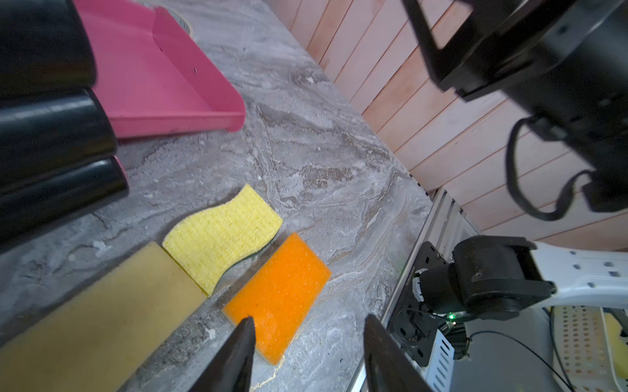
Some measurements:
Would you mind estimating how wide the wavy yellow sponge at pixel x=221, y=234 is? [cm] ~6.4 centimeters.
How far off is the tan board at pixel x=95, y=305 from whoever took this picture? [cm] ~16.4 centimeters.
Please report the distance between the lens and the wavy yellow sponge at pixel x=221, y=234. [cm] ~22.7 centimeters.
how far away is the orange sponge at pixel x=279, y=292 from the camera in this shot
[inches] ~9.2 inches.
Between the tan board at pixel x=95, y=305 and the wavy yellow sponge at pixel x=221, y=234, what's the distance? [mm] ~102 millimeters.
